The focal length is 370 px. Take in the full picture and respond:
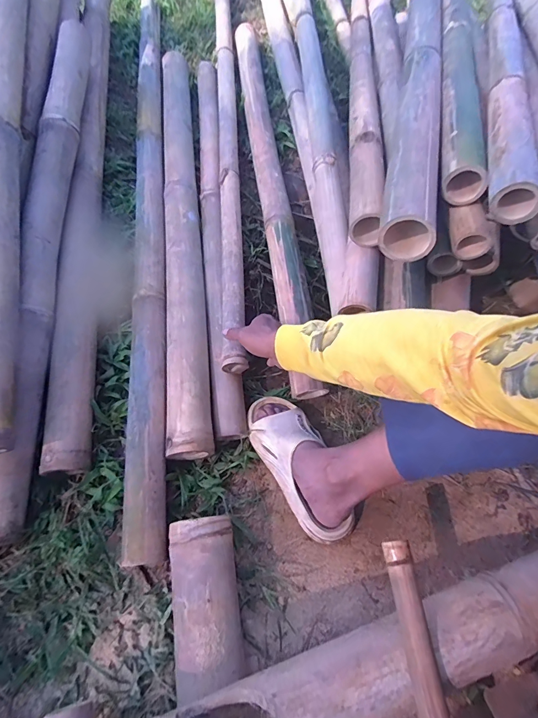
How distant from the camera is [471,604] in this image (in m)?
0.450

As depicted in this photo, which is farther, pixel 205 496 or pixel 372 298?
pixel 205 496

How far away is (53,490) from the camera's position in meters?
0.623

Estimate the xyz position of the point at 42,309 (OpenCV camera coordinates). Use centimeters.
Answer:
(-40.5, -8.8, 66.0)

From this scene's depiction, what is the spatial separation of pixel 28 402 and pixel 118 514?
0.236 metres

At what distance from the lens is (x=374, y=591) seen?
566 millimetres

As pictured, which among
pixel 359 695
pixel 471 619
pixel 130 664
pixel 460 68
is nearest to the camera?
pixel 359 695

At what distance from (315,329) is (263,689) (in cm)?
39.7

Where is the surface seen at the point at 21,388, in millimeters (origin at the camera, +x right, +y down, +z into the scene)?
(-400, 48, 597)

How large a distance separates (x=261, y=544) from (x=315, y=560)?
88 millimetres

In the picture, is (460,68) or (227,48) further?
(227,48)

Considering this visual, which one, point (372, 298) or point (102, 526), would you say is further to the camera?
point (102, 526)

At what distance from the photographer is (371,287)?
1.697 ft

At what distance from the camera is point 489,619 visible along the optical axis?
43.5 centimetres

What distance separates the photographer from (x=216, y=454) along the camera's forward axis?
66.5 cm

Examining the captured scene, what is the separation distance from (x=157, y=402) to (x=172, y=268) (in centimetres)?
28.0

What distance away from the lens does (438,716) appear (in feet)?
1.206

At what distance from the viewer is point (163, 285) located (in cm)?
74.2

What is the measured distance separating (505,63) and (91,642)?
3.715ft

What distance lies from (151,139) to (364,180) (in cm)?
60.9

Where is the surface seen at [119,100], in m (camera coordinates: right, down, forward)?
(-0.406, -0.700, 1.000)

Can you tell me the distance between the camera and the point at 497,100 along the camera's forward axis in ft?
1.865

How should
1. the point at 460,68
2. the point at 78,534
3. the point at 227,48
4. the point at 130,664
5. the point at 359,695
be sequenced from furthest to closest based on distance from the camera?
the point at 227,48
the point at 460,68
the point at 78,534
the point at 130,664
the point at 359,695
